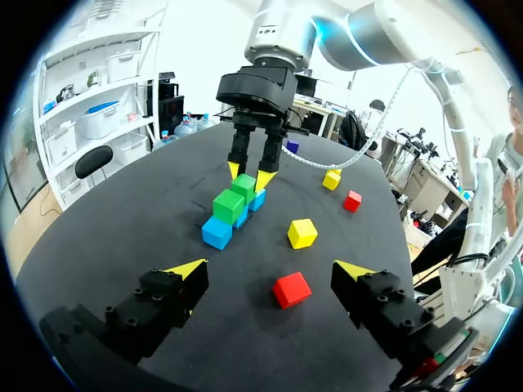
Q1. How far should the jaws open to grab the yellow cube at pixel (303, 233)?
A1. It's about 4 cm across.

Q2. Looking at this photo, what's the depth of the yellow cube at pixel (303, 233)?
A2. Roughly 23 cm from the viewpoint.

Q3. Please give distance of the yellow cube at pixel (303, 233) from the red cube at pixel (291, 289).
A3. approx 8 cm

